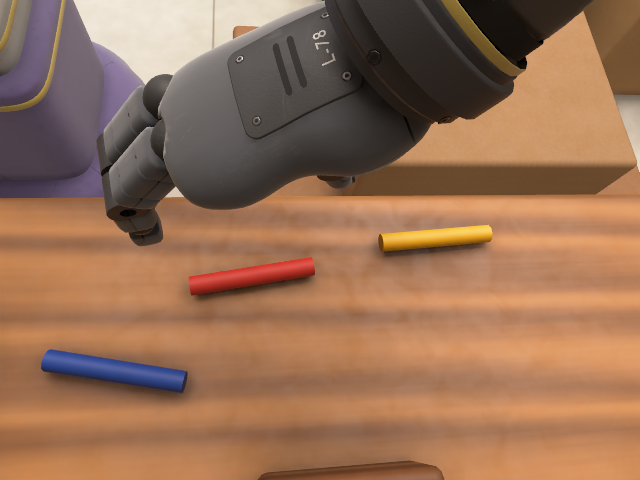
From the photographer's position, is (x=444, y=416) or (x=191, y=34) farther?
(x=191, y=34)

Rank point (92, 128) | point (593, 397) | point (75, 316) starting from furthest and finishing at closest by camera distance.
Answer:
point (92, 128) → point (593, 397) → point (75, 316)

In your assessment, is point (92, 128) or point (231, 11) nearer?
point (92, 128)

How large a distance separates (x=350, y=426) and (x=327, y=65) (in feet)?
0.956

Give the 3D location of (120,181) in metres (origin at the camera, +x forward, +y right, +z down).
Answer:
(0.182, -0.078, -0.023)

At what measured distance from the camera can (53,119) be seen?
85.7 cm

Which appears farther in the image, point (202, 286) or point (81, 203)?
point (81, 203)

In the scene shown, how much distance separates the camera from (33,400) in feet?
1.106

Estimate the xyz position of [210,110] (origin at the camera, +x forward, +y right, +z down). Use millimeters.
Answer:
(153, -36, -42)

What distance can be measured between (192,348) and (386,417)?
6.26 inches

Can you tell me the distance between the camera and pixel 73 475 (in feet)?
1.060

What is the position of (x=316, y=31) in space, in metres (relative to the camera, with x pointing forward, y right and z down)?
(0.144, -0.001, -0.064)

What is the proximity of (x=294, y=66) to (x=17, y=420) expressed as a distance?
13.10 inches

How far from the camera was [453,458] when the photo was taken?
356mm

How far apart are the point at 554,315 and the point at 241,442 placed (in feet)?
0.926

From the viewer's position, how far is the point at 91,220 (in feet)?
1.285

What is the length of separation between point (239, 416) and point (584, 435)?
273 millimetres

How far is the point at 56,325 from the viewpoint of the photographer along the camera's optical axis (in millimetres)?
358

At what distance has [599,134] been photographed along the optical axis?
84.1 cm

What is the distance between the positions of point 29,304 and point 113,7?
1.397 metres

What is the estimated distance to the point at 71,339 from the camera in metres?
0.355

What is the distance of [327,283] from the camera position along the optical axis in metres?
0.396

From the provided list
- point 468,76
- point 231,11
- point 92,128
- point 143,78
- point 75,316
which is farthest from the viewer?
point 231,11
